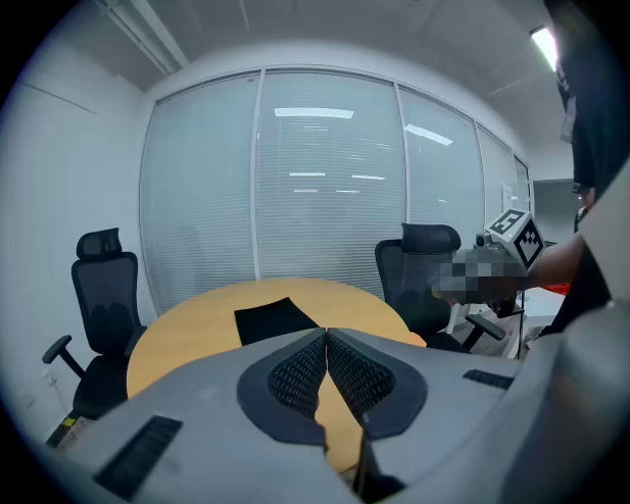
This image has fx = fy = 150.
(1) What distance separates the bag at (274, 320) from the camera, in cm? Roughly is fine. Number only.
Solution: 52
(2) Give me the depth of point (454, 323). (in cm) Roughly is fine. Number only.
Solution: 113
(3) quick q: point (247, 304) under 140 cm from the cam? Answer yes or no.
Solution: Yes.
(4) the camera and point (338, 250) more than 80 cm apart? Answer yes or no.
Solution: Yes.
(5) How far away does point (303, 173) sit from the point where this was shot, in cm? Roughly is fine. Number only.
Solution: 93
